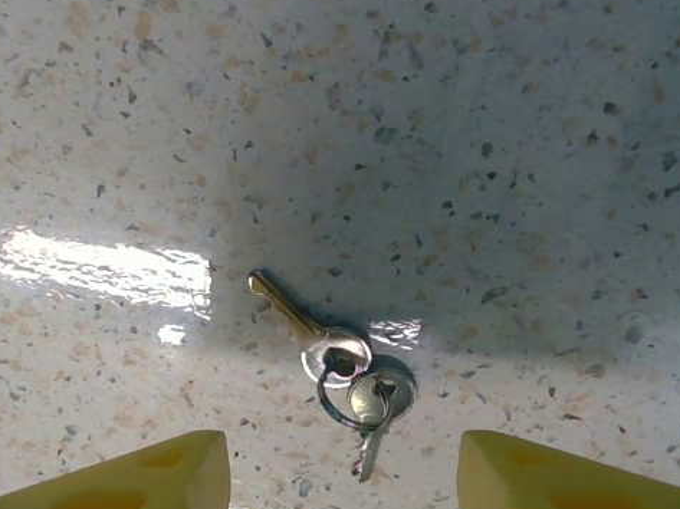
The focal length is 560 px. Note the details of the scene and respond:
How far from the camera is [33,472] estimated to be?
0.424ft

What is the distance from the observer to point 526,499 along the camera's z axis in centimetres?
6.7

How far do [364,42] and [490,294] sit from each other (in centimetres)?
5.1

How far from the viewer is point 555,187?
0.324 feet

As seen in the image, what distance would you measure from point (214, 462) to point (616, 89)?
0.09m

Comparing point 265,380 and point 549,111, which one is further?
point 265,380

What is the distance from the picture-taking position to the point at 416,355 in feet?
0.37

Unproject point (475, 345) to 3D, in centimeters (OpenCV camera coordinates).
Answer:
(2.6, 1.8, 11.1)

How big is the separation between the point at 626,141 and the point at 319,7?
0.06 metres

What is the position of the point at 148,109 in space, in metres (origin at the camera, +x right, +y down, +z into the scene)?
(-0.034, -0.025, 0.098)

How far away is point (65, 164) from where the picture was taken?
102 mm

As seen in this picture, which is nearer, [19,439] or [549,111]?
[549,111]

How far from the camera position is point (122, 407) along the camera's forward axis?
0.12 metres

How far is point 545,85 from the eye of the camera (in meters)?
0.09

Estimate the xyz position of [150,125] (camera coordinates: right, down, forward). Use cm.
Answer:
(-3.4, -2.3, 9.9)

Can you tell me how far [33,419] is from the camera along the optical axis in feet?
0.41

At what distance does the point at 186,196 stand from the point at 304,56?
0.108ft

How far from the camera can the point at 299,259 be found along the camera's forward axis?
10.6 centimetres

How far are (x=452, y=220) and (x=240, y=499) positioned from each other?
8.0 cm

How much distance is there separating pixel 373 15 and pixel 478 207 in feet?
0.12

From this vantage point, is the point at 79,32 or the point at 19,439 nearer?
the point at 79,32
